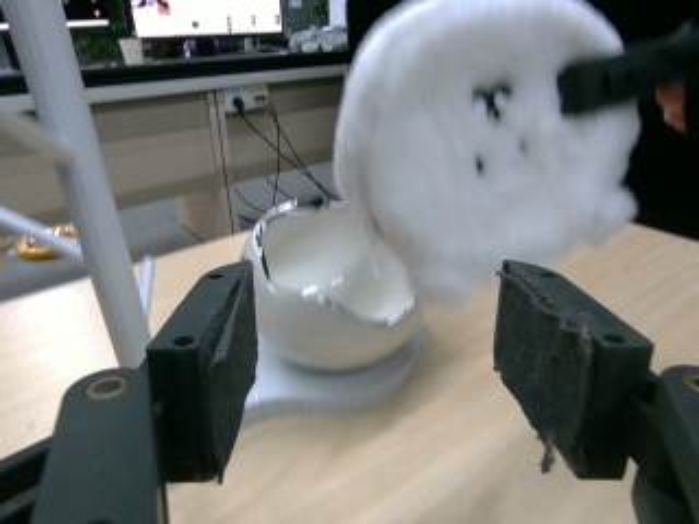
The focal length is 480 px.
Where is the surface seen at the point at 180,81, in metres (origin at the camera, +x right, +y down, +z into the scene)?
(-0.470, -0.501, 1.303)

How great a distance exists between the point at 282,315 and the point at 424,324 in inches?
5.92

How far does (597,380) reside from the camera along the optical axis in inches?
2.77

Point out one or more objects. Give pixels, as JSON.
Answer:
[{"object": "white bowl", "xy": [333, 295]}]

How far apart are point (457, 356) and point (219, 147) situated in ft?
4.427

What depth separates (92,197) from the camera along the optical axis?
0.212 meters

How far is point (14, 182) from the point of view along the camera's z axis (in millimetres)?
1275

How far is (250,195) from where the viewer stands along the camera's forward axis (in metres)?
2.190

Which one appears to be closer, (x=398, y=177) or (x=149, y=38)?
(x=398, y=177)

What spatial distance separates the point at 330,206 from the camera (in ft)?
1.156

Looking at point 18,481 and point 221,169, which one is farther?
point 221,169

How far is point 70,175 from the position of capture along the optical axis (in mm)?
205

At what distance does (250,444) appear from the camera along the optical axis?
291 millimetres

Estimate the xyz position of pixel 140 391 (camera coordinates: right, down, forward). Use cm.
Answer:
(-2.9, 1.8, 6.6)

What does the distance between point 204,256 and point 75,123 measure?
33.0 cm

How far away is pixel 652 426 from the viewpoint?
0.066 metres

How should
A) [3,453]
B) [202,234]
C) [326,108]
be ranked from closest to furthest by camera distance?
[3,453], [326,108], [202,234]

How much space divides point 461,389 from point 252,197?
1961 millimetres
